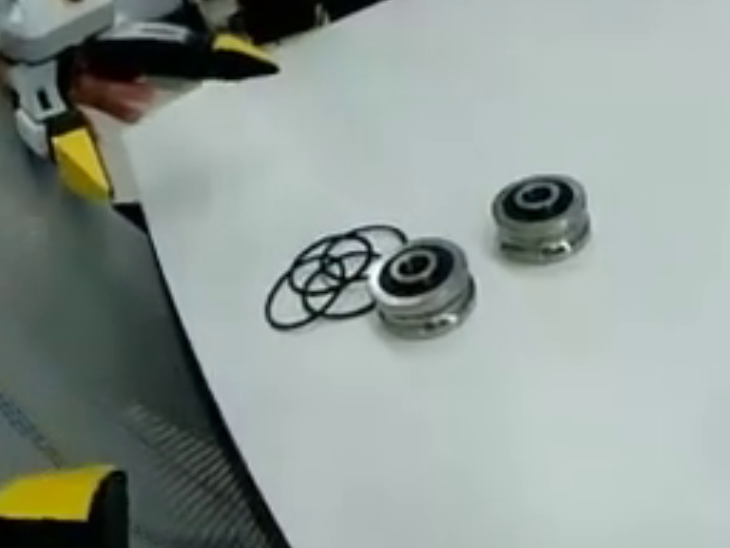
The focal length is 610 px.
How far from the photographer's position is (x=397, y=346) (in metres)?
0.235

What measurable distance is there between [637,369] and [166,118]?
53.6 centimetres

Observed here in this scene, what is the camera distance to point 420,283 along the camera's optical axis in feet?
0.756

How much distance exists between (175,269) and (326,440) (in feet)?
0.569

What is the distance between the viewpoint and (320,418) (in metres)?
0.219

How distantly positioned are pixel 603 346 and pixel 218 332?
6.79 inches

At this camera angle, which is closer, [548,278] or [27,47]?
[548,278]

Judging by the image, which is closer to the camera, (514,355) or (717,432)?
(717,432)

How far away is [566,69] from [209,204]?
25.8 centimetres

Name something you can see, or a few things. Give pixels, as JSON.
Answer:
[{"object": "rings", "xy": [335, 275]}]

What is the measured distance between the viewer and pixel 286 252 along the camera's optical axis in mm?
316

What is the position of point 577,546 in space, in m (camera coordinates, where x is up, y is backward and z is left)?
(-0.077, -0.148, -0.055)

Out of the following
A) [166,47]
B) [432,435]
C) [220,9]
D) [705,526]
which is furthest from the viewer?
[220,9]

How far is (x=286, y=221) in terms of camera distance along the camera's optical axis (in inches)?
13.39

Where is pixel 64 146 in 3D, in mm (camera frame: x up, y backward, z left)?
(60, -282, 158)

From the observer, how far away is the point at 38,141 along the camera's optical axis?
0.295 metres

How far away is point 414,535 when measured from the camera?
6.71 inches

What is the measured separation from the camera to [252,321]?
0.279 meters
